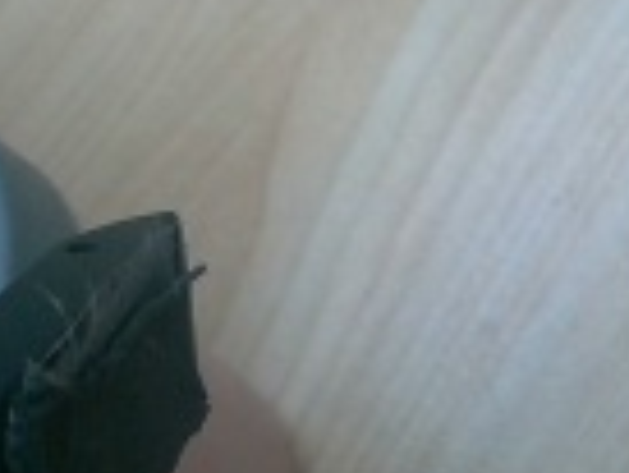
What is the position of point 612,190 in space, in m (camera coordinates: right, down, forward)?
(0.057, -0.009, 0.185)

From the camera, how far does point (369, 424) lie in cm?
18.6

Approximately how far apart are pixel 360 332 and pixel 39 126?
0.113 m

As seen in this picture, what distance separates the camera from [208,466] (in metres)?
0.157

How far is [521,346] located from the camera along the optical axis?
179 millimetres

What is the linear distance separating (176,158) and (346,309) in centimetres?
6.3

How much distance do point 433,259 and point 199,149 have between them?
6.9cm

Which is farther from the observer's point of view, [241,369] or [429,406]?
[241,369]

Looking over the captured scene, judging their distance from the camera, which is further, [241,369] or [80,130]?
[80,130]

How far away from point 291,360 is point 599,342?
0.202ft

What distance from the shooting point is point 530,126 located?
19.9 centimetres

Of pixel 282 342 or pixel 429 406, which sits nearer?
pixel 429 406

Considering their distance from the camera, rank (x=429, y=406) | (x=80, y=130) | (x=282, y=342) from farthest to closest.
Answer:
(x=80, y=130) > (x=282, y=342) > (x=429, y=406)

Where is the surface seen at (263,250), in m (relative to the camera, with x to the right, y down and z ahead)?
(-0.010, 0.003, 0.216)

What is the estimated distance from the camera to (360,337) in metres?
0.196

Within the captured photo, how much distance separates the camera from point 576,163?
0.191 meters

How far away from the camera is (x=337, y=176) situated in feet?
0.708

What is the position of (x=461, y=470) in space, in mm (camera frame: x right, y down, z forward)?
(26, 42, 174)

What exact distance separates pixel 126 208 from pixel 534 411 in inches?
4.38

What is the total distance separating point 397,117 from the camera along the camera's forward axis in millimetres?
216

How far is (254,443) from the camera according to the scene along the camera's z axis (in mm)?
173

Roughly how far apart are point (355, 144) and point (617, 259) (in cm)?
6.5

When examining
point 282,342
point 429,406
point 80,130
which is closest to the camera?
point 429,406
